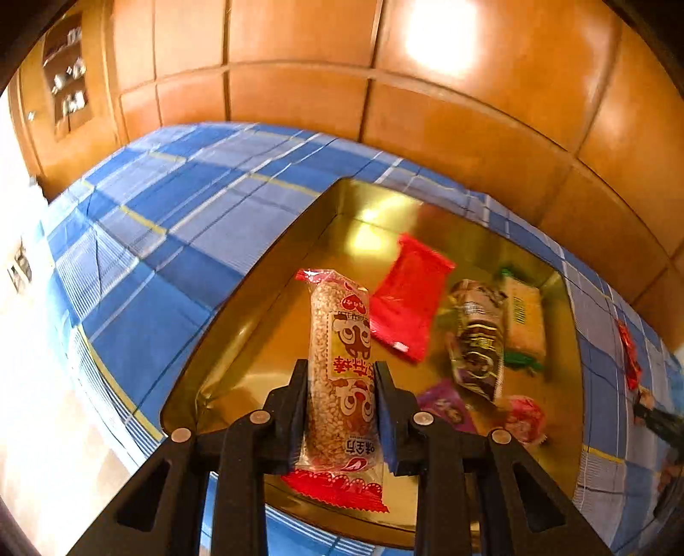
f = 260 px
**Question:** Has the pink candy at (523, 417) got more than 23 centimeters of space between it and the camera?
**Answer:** no

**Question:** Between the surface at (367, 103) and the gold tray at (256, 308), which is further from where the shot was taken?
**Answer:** the surface at (367, 103)

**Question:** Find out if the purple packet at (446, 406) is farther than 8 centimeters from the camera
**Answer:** yes

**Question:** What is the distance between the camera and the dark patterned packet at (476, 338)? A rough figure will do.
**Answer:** 19 centimeters

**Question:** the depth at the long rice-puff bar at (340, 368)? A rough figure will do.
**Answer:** 10 centimeters

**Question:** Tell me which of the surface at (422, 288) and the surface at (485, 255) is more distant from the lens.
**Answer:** the surface at (485, 255)

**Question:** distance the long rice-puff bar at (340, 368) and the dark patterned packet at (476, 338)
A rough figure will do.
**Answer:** 14 centimeters

